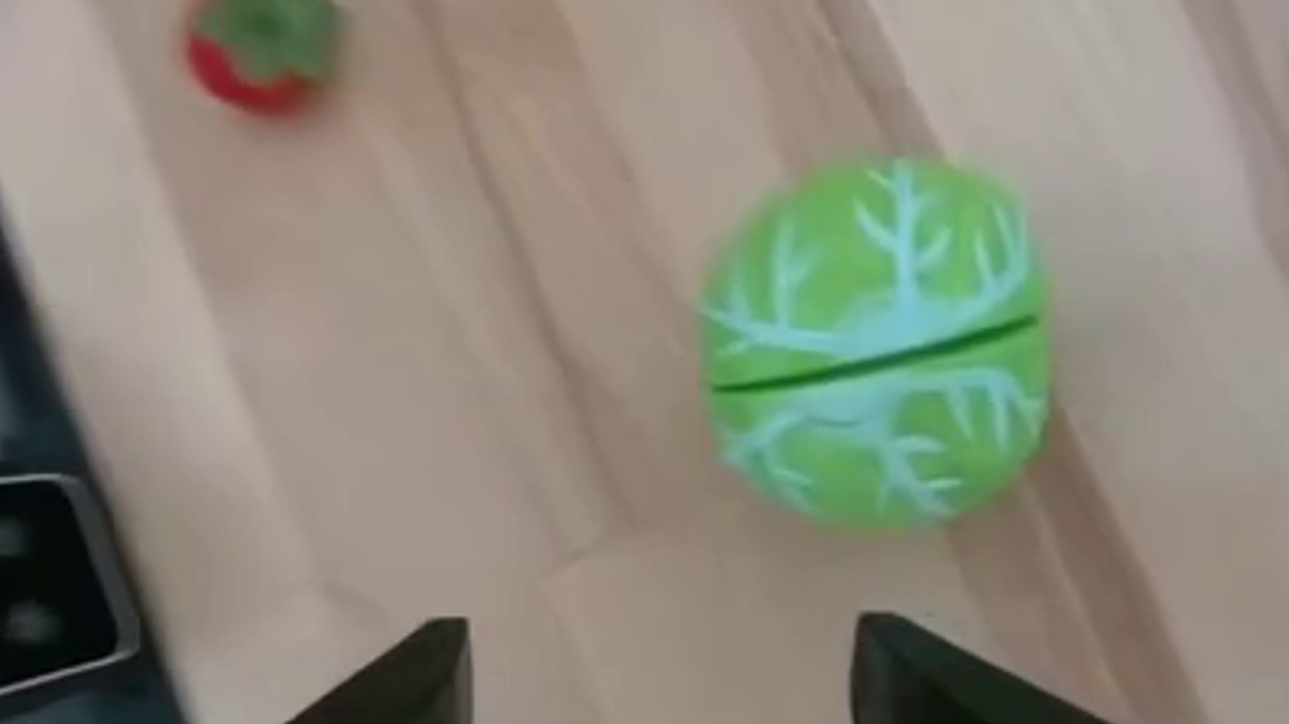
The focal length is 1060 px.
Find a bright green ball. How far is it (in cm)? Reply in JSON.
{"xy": [875, 293], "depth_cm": 13.4}
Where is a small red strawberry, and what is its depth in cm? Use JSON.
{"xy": [264, 34], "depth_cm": 19.6}
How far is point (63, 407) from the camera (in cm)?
23.7
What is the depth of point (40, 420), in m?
0.238
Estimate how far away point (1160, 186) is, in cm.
15.6
